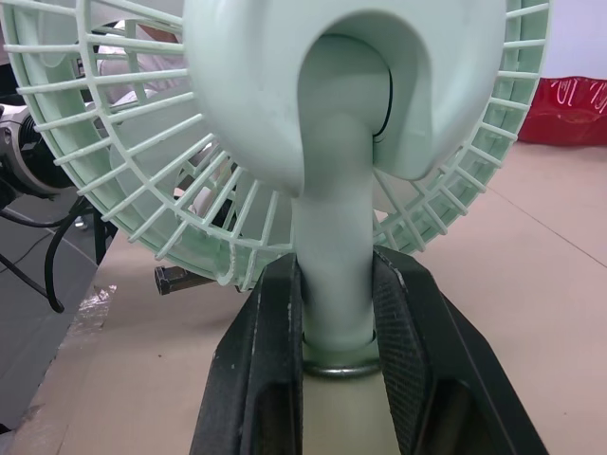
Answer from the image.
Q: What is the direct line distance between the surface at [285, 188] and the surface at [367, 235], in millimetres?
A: Just about 28 mm.
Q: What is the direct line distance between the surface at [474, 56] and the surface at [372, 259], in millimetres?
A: Just about 47 mm.
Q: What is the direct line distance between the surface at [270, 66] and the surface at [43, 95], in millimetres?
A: Just about 70 mm.
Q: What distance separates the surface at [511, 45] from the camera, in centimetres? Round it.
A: It's roughly 11 cm from the lens.
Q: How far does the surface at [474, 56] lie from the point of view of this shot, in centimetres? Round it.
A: 6 cm.
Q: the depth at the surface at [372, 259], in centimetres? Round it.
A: I'd estimate 9 cm.
